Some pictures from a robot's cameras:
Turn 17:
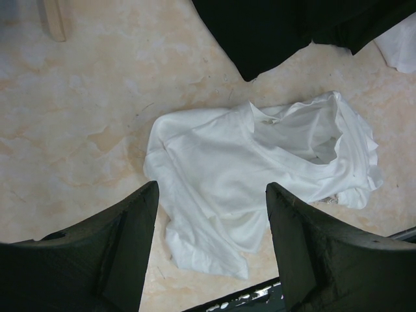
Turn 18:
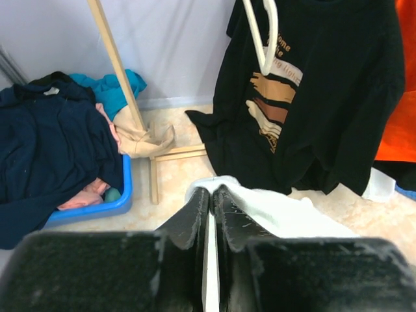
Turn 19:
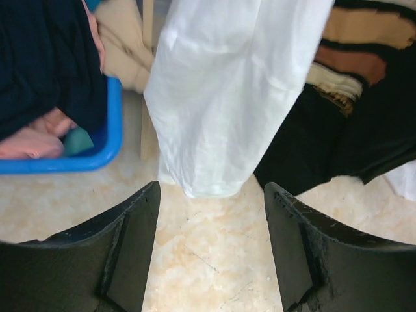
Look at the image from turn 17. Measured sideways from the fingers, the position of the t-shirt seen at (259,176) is 5.9 cm to the right.
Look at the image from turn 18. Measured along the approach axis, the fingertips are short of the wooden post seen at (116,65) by 31.7 cm.
